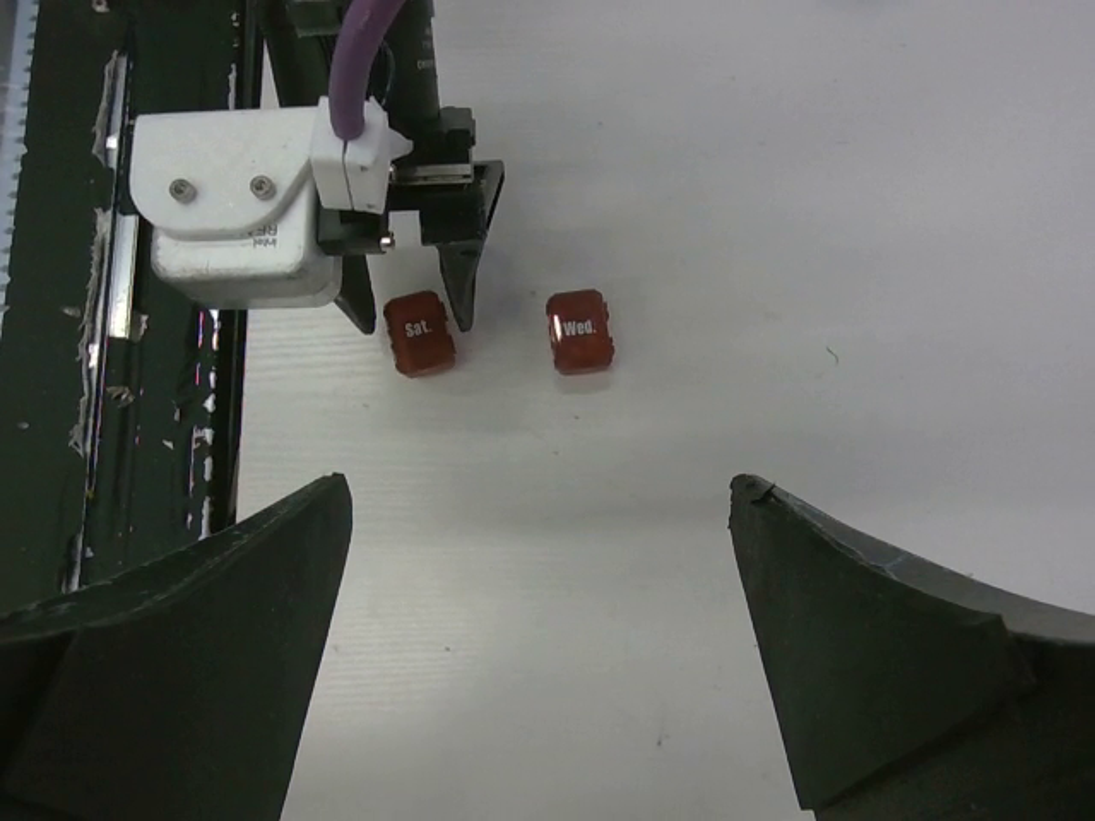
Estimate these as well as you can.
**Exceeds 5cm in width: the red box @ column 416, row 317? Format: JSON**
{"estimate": false}

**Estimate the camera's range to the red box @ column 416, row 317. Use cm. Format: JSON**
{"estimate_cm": 32.4}

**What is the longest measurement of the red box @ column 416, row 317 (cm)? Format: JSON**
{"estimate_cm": 4.1}

